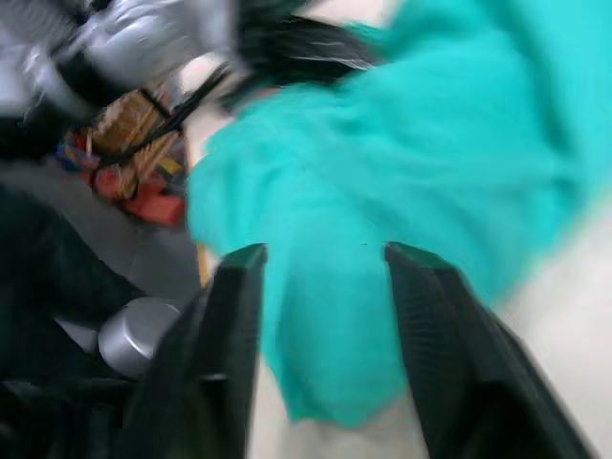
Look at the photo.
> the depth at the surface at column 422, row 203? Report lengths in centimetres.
Approx. 12.9 centimetres.
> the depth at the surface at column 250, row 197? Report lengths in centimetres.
Approx. 17.1 centimetres.
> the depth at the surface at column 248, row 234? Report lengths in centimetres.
Approx. 16.0 centimetres.
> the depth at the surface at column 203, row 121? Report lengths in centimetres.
Approx. 33.0 centimetres.
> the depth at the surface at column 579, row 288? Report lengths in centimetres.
Approx. 12.1 centimetres.
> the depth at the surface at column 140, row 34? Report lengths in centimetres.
Approx. 25.1 centimetres.
